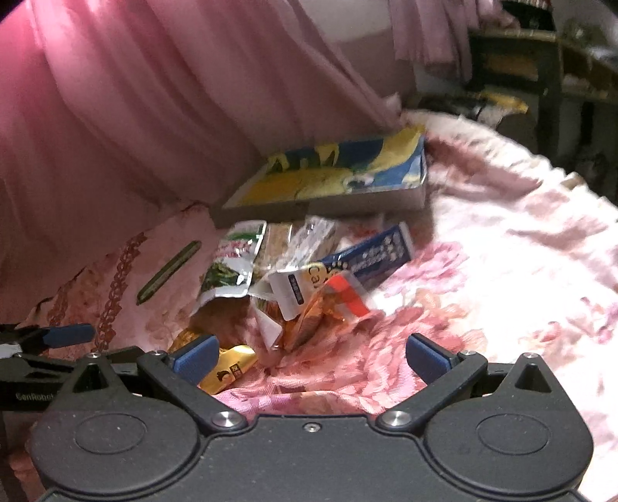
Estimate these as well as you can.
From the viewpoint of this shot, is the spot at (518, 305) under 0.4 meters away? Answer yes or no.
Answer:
yes
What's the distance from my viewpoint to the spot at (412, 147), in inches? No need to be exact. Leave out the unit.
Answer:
19
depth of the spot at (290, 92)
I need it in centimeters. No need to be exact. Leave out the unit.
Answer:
55
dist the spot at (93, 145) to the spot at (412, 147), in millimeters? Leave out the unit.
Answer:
706
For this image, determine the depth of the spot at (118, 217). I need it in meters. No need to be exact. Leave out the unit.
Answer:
0.57
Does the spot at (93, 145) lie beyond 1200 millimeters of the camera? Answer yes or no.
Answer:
no
